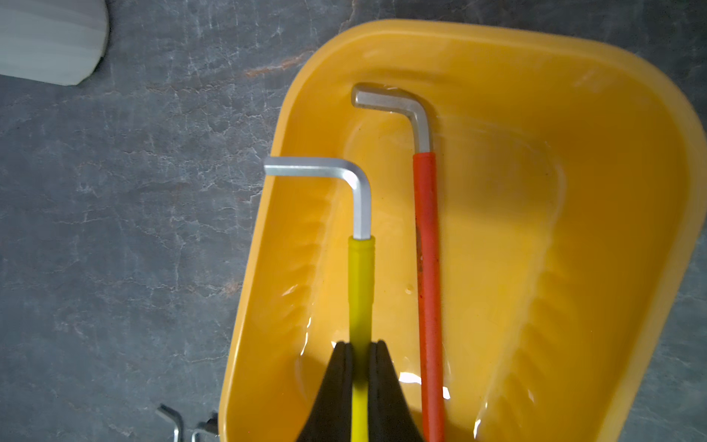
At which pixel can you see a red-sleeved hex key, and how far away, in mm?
(427, 269), 154 mm

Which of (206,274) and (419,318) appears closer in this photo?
(419,318)

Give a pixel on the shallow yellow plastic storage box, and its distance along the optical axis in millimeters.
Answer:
[481,44], 96 millimeters

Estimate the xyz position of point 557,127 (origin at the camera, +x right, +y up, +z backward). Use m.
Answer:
(0.106, 0.045, -0.129)

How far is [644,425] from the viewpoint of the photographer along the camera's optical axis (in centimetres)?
14.2

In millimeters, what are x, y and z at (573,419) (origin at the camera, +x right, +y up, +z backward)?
(95, -80, -110)

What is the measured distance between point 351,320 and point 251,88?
0.190 meters

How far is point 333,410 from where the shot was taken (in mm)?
64

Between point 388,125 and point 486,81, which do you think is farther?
point 388,125

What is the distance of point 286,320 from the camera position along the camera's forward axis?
0.172m

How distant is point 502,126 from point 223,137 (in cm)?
20.6

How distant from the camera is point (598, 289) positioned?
11.4 centimetres

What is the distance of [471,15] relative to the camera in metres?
0.151

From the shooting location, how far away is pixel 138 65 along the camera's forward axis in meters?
0.231

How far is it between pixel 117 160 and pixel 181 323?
16.2 centimetres

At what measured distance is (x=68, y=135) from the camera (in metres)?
0.266

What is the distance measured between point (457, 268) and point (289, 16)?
0.207 meters

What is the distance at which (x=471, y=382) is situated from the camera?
162mm
